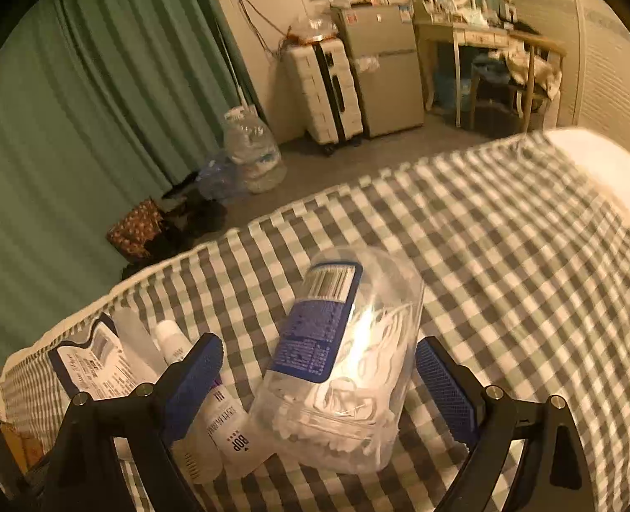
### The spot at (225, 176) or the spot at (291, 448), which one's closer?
spot at (291, 448)

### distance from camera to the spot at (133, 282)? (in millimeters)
190

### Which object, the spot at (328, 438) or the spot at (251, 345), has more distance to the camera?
spot at (251, 345)

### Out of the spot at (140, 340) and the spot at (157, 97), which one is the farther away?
spot at (157, 97)

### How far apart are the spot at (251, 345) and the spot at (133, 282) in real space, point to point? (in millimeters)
138

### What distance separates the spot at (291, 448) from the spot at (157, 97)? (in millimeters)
1726

